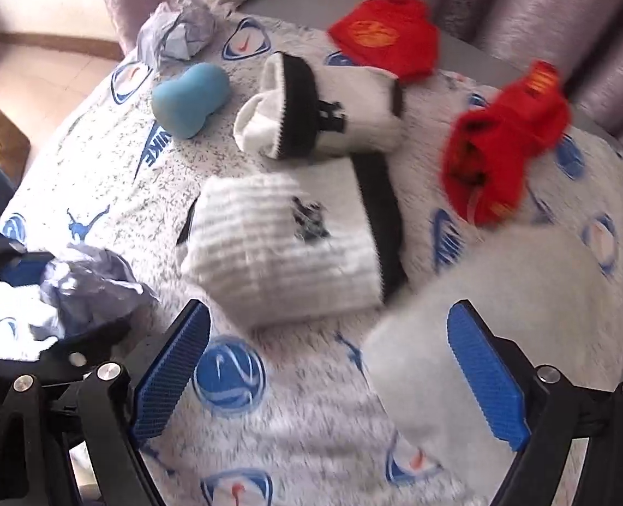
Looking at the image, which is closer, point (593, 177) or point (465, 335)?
point (465, 335)

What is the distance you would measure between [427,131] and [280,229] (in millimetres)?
123

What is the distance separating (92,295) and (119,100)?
16.8 cm

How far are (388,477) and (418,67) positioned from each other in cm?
25.3

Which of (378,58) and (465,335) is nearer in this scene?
(465,335)

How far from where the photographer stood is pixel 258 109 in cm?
16.6

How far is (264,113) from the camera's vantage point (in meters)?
0.163

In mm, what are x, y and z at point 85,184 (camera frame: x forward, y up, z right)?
(194, 43, -159)

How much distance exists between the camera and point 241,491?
0.475ft

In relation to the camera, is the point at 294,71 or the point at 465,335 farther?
the point at 294,71

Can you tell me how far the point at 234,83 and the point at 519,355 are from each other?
23.2cm

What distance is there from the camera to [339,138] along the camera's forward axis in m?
0.160

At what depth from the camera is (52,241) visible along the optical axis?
18.2 centimetres

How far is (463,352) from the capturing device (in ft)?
0.319

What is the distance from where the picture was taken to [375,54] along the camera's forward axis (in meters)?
0.198

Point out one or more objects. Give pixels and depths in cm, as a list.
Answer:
- patterned cloth (282, 431): 15.6 cm
- folded white sock (282, 240): 15.6 cm
- blue sponge (189, 98): 17.6 cm
- rolled white sock (315, 115): 14.9 cm
- grey pillow (527, 295): 12.4 cm

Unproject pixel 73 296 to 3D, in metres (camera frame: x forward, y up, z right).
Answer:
(0.126, -0.023, -0.110)

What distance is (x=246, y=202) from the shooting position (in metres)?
0.155
